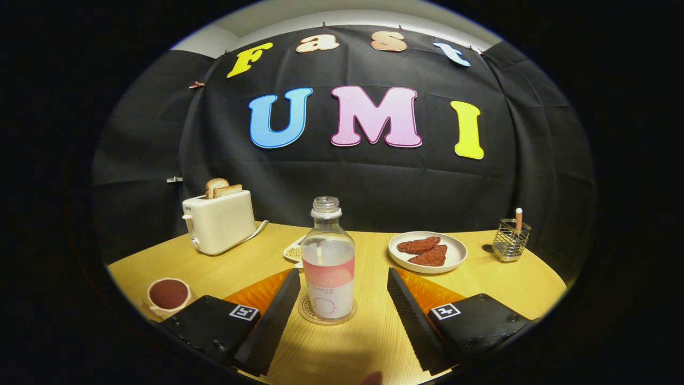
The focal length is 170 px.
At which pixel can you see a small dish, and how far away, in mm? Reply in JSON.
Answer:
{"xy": [293, 251], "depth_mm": 356}

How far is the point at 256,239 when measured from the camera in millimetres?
446

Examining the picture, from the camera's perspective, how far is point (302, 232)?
49.2 centimetres

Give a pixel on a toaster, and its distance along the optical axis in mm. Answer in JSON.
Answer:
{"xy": [219, 220], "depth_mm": 352}

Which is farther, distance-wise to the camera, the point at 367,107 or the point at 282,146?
the point at 282,146

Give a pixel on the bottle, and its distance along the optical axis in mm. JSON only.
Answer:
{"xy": [327, 262], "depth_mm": 149}

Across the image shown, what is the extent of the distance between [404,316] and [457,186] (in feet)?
2.092

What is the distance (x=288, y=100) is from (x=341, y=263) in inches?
29.04

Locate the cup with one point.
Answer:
(169,295)

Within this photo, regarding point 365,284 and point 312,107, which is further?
point 312,107

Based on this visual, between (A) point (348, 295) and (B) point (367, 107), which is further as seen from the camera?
(B) point (367, 107)

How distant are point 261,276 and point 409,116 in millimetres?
705

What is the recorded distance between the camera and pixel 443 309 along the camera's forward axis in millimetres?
63

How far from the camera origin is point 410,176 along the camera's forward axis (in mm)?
592

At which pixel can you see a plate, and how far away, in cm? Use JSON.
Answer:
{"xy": [454, 252], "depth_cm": 34.4}

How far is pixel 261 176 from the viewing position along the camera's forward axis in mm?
674

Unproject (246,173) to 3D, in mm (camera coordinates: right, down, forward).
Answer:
(-449, -133, 683)

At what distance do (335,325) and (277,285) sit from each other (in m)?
0.132

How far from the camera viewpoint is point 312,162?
2.071ft

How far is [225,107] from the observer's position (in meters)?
0.633

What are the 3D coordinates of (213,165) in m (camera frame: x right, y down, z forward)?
(-0.698, -0.205, 0.706)

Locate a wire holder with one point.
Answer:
[511, 241]

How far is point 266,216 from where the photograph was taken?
2.321 ft
